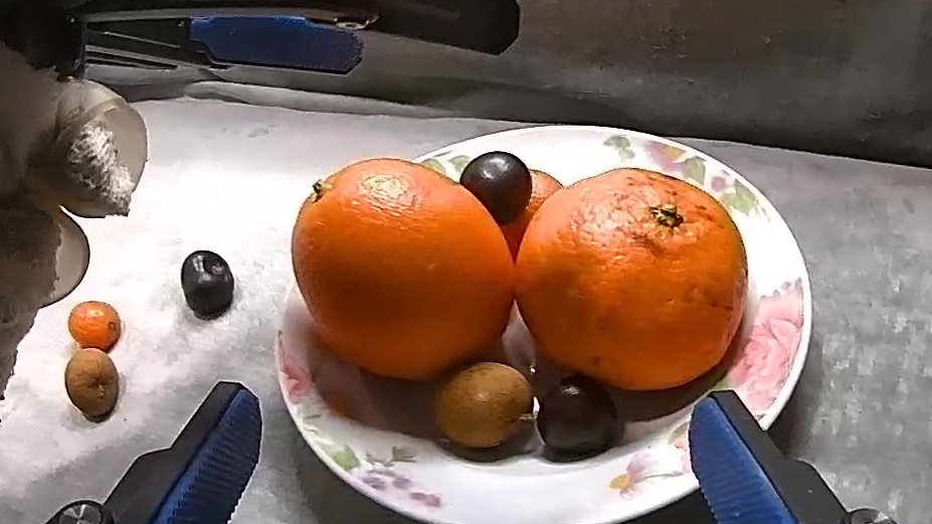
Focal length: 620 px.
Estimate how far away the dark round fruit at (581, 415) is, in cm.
18.4
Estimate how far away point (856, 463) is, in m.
0.154
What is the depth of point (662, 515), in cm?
15.8
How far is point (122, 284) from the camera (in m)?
0.288
